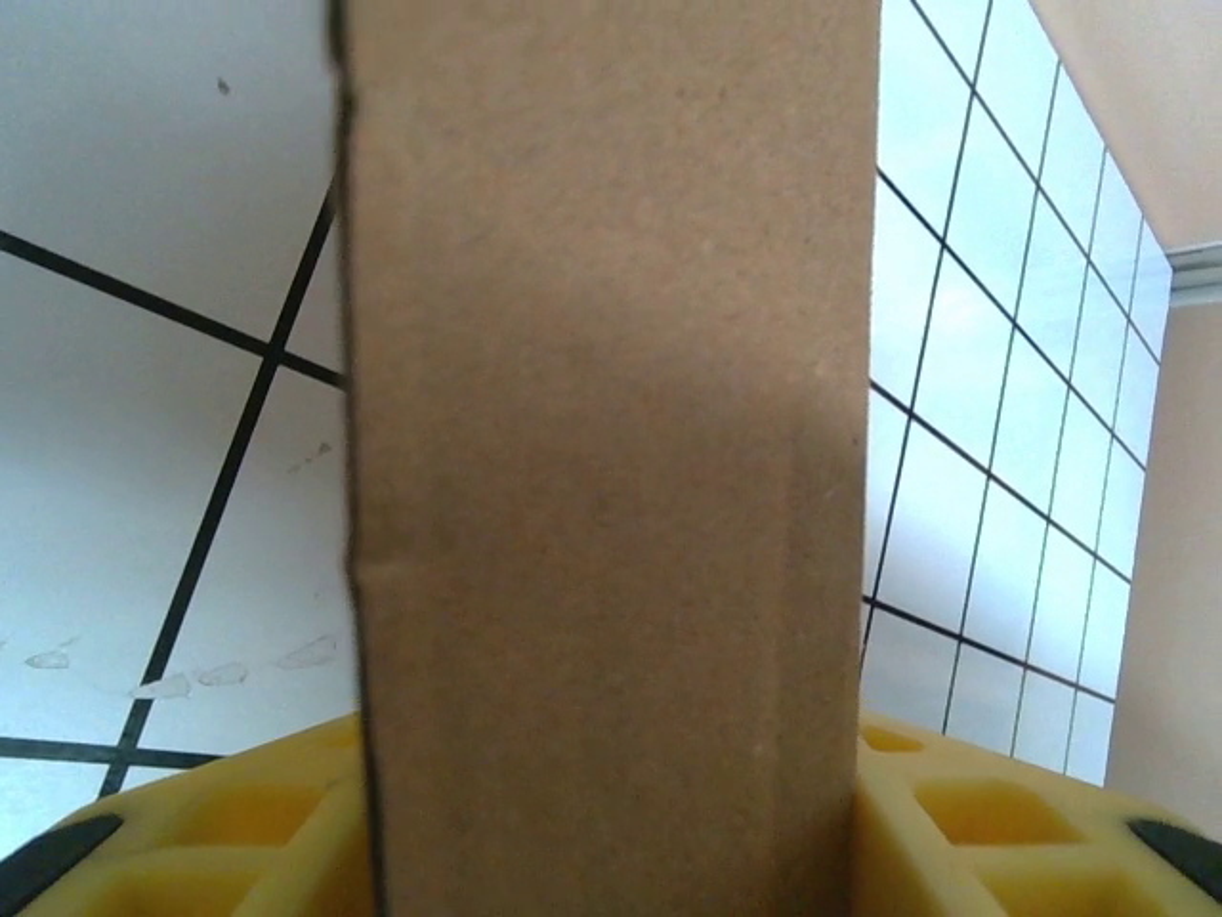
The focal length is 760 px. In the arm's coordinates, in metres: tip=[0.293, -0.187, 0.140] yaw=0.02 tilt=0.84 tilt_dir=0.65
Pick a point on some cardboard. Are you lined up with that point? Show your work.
Cardboard: at (608, 201)
Spot straight below the gripper: (272, 595)
Offset right in the image ≈ -0.026 m, ignoring height (the point only appears right of the landing spot because of the viewpoint)
Offset up in the image ≈ 0.054 m
Image right, in the arm's axes = (cos(yaw), sin(yaw)) = (cos(0.02), sin(0.02)) = (1.000, 0.020)
Image up, in the arm's axes = (-sin(yaw), cos(yaw)) = (-0.020, 1.000)
Move = offset right × image right + offset up × image up = -0.026 × (1.000, 0.020) + 0.054 × (-0.020, 1.000) = (-0.027, 0.053) m
Goal = tip + move = (0.293, -0.187) + (-0.027, 0.053) = (0.266, -0.134) m
Distance to move = √((-0.027)² + 0.053²) = 0.059 m
Lined up (within 0.02 m)? 0.059 ≥ 0.02, so no
